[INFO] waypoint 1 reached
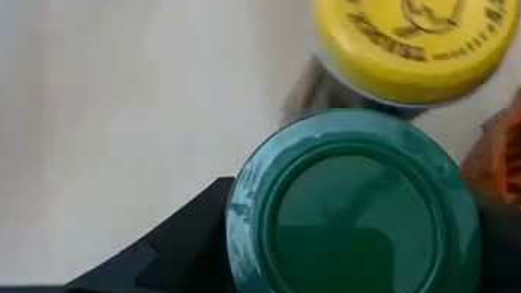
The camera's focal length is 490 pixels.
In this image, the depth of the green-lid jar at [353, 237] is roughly 3 inches.
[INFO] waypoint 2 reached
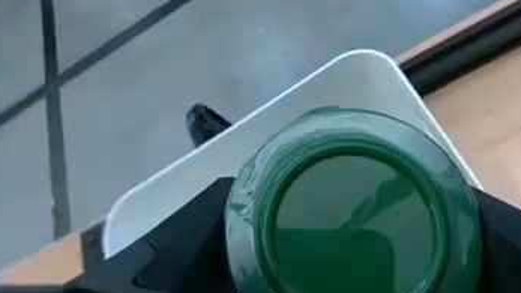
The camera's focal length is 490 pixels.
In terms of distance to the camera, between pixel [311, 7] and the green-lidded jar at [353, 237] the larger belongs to pixel [311, 7].
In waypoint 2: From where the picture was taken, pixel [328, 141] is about 3 inches away.
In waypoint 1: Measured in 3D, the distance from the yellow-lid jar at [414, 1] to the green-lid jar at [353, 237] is 2 inches.
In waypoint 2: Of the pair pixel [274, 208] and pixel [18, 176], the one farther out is pixel [18, 176].
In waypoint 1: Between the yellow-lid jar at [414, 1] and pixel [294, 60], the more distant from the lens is pixel [294, 60].
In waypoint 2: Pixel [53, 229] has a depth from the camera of 66 inches.
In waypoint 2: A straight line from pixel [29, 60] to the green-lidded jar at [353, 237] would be 92 inches long.
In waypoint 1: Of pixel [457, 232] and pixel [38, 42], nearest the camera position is pixel [457, 232].
